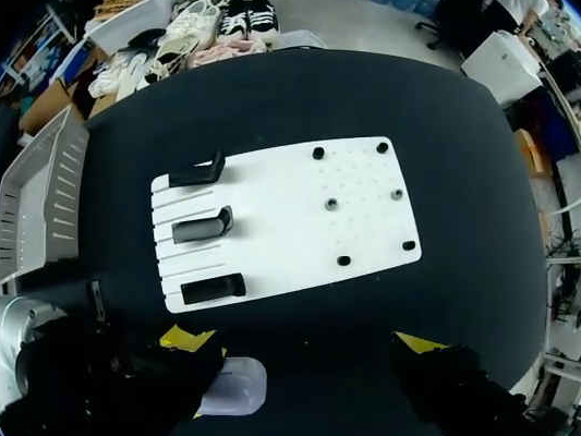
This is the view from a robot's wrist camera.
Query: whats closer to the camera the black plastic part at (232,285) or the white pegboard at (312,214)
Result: The black plastic part.
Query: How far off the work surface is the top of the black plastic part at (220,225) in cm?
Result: 4.7 centimetres.
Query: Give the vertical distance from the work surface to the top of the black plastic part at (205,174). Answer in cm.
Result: 4.5 centimetres.
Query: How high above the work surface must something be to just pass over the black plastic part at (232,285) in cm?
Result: 4.5 centimetres.
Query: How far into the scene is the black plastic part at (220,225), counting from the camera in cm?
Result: 20.7 centimetres.
